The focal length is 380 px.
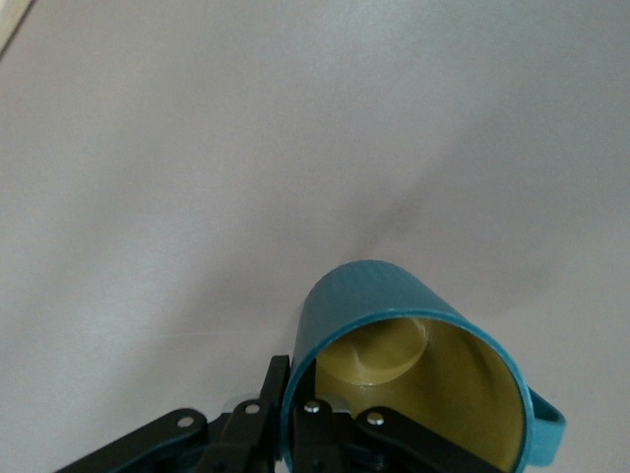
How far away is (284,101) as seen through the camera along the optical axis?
231mm

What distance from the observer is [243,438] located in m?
0.101

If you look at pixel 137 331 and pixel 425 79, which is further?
pixel 137 331

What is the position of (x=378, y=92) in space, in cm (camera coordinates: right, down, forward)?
(3.7, -8.7, 22.7)

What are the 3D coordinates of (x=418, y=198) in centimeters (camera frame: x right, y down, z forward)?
(6.4, -2.5, 23.9)

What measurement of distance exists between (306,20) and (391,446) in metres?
0.220

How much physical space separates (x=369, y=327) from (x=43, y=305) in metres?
0.231

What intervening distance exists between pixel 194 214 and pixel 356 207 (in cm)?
10.6

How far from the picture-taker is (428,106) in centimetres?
22.8

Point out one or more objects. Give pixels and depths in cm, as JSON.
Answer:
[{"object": "cup", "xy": [413, 360], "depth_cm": 21.2}]

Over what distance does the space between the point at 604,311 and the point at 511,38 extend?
18.5 cm

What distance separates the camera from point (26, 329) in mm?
273

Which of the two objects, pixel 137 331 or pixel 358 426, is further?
pixel 137 331

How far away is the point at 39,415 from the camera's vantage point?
287 mm

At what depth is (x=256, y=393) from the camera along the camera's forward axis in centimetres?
27.4

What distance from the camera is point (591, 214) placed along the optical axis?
0.781ft

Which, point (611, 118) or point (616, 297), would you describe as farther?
point (616, 297)

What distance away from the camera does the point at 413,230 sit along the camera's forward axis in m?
0.243
